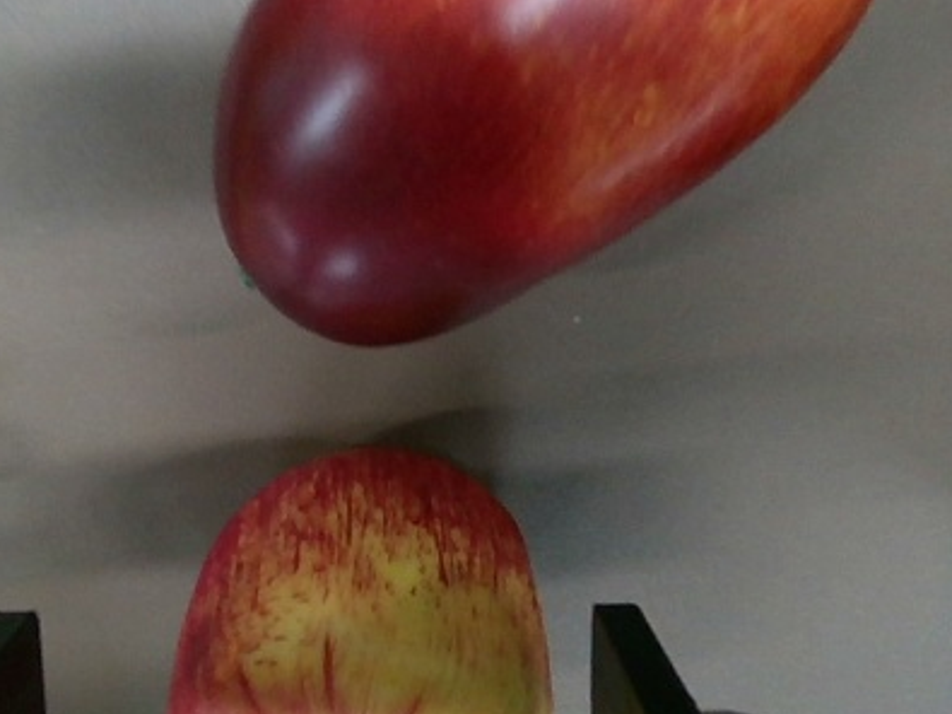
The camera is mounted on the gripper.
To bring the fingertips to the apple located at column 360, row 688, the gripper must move 1cm right, 1cm down and 1cm back.
